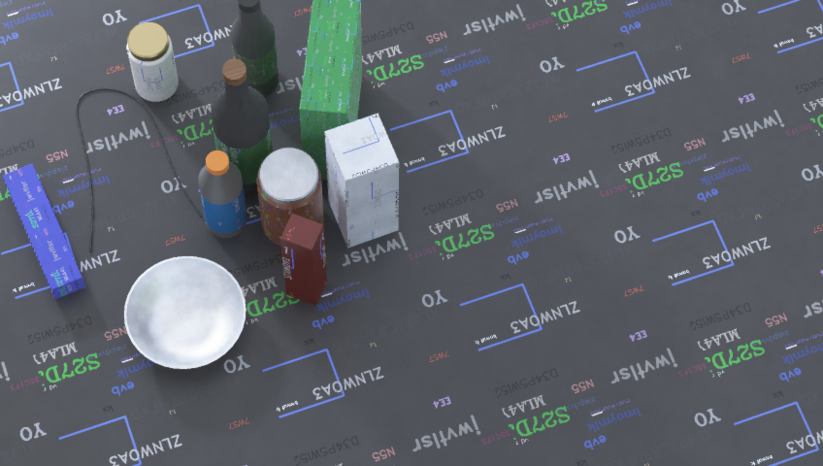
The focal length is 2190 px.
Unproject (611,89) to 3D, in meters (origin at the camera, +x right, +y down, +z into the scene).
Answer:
(0.285, -0.204, 3.112)

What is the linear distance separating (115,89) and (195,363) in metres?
0.44

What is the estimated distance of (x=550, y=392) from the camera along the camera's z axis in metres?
2.92

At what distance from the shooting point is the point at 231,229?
2989 millimetres

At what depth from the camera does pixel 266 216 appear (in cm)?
293.9

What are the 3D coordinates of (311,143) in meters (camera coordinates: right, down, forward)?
(-0.135, -0.121, 2.945)

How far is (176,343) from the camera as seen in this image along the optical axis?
115.84 inches

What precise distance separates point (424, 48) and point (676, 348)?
0.57 metres

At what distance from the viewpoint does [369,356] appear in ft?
9.65

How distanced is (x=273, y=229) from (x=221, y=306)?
12.5 cm

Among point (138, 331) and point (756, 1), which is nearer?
point (138, 331)

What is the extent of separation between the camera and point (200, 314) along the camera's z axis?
2.96m

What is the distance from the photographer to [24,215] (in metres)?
2.98

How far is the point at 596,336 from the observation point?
9.704ft

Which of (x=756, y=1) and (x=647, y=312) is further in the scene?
(x=756, y=1)

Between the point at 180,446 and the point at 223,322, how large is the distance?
180 millimetres
